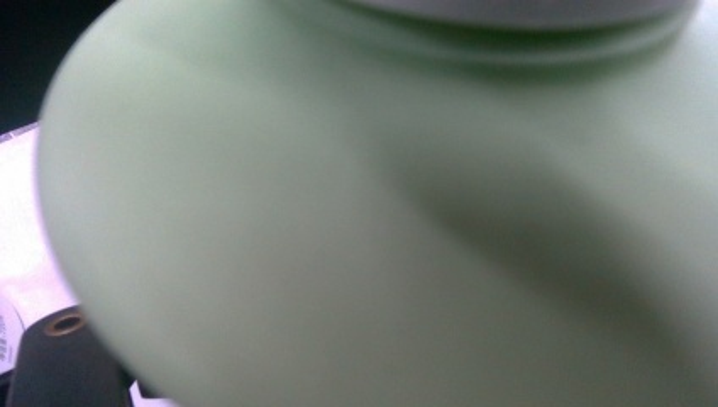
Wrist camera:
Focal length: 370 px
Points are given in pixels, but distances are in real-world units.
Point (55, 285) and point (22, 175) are 11.7 centimeters apart.
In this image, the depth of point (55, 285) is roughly 24.8 centimeters.
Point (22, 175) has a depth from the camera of 30.0 centimeters.
